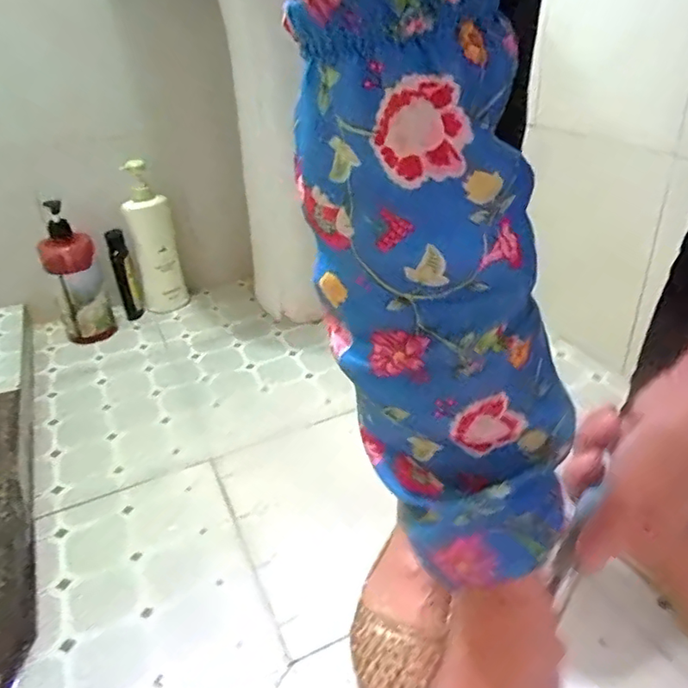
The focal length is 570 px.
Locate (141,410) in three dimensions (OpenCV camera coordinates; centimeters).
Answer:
(-28.5, 9.4, 80.1)

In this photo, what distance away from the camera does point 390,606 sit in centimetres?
49.8

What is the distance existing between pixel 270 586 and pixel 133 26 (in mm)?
872

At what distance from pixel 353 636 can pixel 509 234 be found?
0.408 m

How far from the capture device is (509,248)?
0.220 meters

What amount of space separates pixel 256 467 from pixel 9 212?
619mm

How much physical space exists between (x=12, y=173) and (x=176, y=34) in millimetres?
372

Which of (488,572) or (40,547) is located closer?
(488,572)

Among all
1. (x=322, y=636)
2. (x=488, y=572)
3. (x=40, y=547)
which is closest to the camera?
(x=488, y=572)

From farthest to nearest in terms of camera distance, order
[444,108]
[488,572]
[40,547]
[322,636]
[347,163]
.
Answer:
[40,547] → [322,636] → [488,572] → [347,163] → [444,108]

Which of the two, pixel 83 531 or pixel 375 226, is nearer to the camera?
pixel 375 226

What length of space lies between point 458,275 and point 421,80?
0.071m

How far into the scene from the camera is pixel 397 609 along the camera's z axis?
493 mm

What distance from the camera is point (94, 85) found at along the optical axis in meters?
1.115

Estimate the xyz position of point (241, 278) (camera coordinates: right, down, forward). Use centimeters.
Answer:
(-20.9, -13.3, 116.0)

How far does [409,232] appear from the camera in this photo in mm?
210

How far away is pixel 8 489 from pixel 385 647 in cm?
43.4

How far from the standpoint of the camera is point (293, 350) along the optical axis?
3.037 ft

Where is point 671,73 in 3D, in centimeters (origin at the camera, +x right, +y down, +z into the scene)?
(36.6, -30.2, 63.5)

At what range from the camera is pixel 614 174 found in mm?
692

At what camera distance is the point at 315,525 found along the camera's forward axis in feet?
2.081

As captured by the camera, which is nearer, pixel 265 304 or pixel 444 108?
pixel 444 108

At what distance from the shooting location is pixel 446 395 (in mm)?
250
